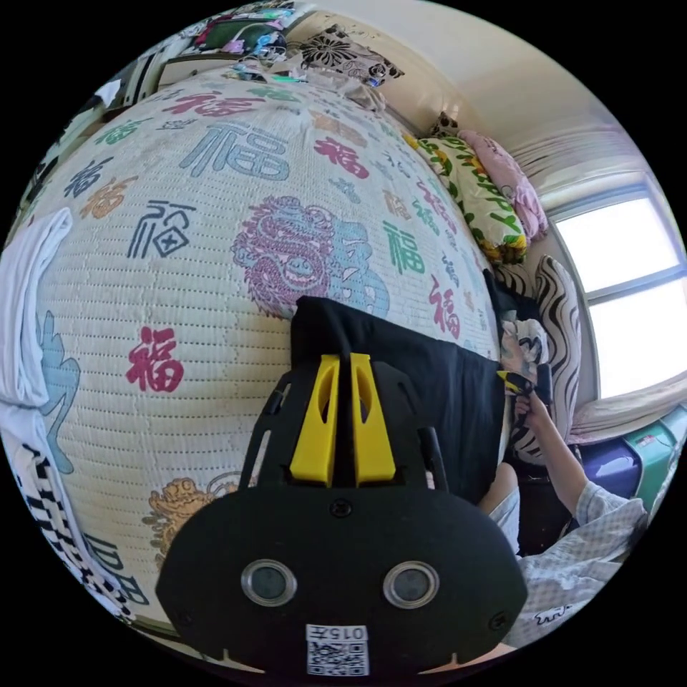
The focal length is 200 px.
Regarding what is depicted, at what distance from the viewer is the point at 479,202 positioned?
0.885m

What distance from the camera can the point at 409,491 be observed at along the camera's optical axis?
0.161 feet

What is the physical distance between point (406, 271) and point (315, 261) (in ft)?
0.673

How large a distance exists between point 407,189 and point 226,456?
759mm

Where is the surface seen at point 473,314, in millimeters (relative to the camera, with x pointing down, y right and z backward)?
(-115, 410, -570)

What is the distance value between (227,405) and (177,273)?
0.141m

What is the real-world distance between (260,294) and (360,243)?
0.640 feet

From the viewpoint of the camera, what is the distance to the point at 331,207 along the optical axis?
11.27 inches

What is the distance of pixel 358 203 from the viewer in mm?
330

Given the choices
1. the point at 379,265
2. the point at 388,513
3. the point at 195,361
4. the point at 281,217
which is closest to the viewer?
the point at 388,513

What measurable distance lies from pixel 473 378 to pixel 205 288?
52.6cm

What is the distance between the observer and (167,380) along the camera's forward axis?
136 mm

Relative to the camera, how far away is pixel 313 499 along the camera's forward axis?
48 millimetres

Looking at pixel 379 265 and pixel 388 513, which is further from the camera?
pixel 379 265

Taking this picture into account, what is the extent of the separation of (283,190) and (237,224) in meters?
0.106

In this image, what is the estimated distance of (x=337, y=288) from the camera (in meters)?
0.259

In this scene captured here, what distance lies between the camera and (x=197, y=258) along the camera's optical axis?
162mm

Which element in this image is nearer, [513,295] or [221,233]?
[221,233]

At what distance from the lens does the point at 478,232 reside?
947mm

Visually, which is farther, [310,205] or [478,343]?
[478,343]

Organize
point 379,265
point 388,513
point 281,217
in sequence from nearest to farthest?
1. point 388,513
2. point 281,217
3. point 379,265

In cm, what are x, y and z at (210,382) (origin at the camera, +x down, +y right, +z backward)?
(3.0, -12.6, -16.0)

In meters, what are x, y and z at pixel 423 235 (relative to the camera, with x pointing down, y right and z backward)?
(-0.300, 0.201, -0.456)
